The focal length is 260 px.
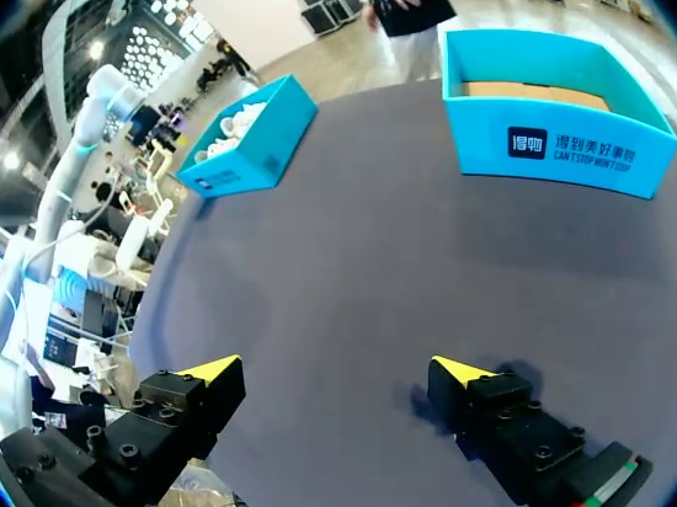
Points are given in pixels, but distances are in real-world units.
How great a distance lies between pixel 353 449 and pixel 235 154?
571 mm

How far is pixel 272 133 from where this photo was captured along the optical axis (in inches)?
21.83

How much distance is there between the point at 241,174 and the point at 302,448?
57.5 centimetres

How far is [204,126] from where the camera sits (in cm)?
402.6

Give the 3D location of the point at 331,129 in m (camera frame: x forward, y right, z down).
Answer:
(0.584, -0.016, -0.304)

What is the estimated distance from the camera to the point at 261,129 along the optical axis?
0.525 m

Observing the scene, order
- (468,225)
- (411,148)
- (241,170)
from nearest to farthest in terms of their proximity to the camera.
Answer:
(468,225) → (411,148) → (241,170)

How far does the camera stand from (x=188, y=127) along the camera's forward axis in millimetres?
4715

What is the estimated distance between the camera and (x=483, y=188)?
1.098 ft

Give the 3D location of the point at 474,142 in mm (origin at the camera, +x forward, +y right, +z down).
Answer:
(295, 185, -154)

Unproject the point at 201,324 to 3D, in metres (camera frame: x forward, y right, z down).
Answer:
(0.516, -0.314, 0.158)

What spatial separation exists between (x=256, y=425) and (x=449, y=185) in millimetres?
495

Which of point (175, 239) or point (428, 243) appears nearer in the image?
point (428, 243)

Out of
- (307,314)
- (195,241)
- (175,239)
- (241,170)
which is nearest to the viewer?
(307,314)

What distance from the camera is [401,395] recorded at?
27.2 centimetres

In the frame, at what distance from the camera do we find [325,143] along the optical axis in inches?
22.39

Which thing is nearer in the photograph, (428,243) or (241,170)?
(428,243)

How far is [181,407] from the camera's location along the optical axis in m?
0.058

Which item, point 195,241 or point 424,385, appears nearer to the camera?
point 424,385

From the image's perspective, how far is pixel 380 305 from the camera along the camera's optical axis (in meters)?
0.340

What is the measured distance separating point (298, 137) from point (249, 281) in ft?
1.283

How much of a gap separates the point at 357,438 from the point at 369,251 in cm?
26.6

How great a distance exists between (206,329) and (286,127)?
1.692 ft
